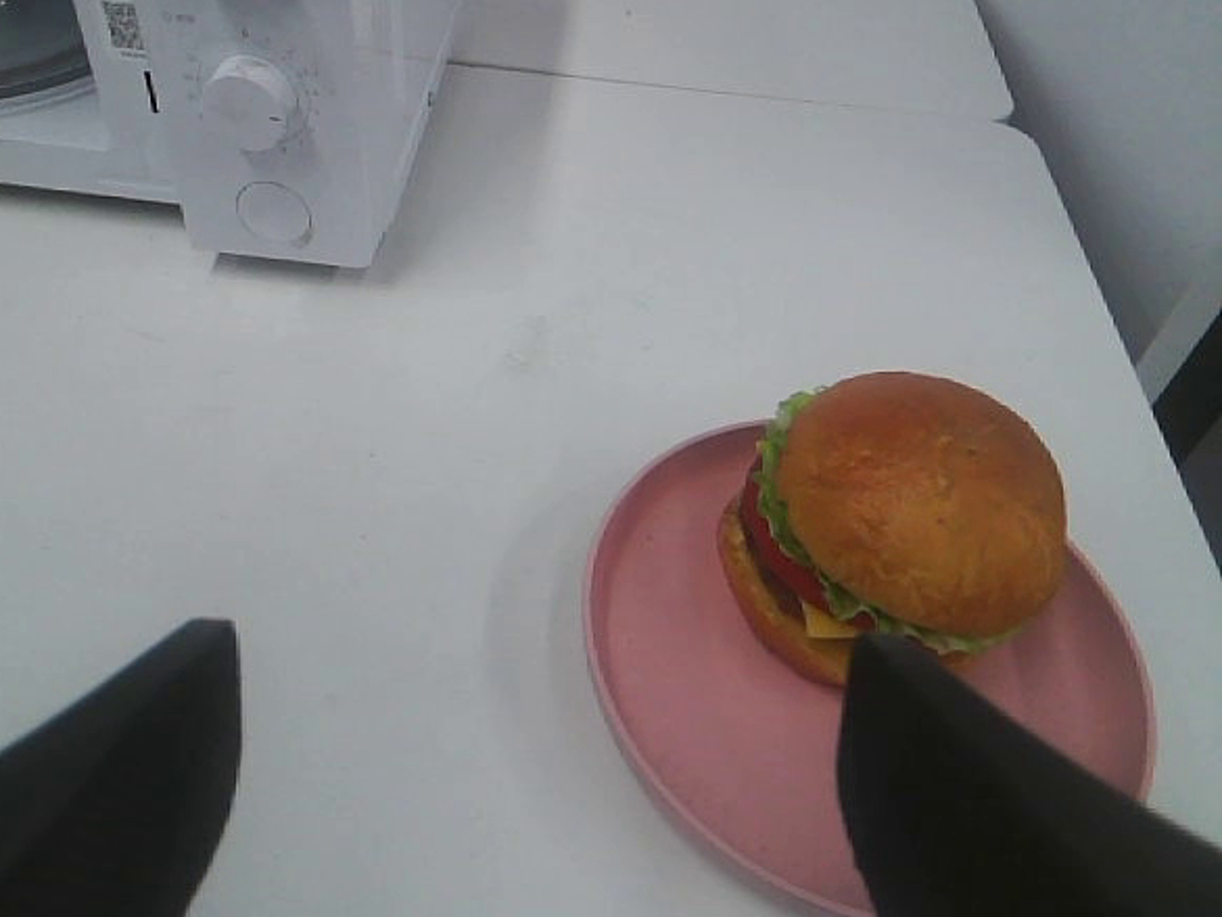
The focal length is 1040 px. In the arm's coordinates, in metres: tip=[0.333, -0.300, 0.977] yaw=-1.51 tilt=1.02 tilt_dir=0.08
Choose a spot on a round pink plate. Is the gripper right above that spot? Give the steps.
Round pink plate: at (700, 677)
Going straight down, the gripper lands: below the image
Gap right in the image ≈ 0.054 m
Gap up in the image ≈ 0.112 m
Image right, in the arm's axes = (cos(yaw), sin(yaw)) = (cos(-1.51), sin(-1.51)) = (0.061, -0.998)
Image up, in the arm's axes = (-sin(yaw), cos(yaw)) = (0.998, 0.061)
Move = gap right * image right + gap up * image up = 0.054 * (0.061, -0.998) + 0.112 * (0.998, 0.061) = (0.115, -0.047) m
New position = tip + move = (0.333, -0.300) + (0.115, -0.047) = (0.448, -0.347) m
Length of the move = sqrt(0.115^2 + (-0.047)^2) = 0.124 m
Lined up (within 0.02 m)? 0.124 >= 0.02, so no
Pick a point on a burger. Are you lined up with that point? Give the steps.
Burger: at (899, 525)
Going straight down, the gripper lands: below the image
Gap right in the image ≈ 0.112 m
Gap up in the image ≈ 0.131 m
Image right, in the arm's axes = (cos(yaw), sin(yaw)) = (cos(-1.51), sin(-1.51)) = (0.061, -0.998)
Image up, in the arm's axes = (-sin(yaw), cos(yaw)) = (0.998, 0.061)
Move = gap right * image right + gap up * image up = 0.112 * (0.061, -0.998) + 0.131 * (0.998, 0.061) = (0.138, -0.104) m
New position = tip + move = (0.333, -0.300) + (0.138, -0.104) = (0.471, -0.404) m
Length of the move = sqrt(0.138^2 + (-0.104)^2) = 0.173 m
Lined up (within 0.02 m)? 0.173 >= 0.02, so no
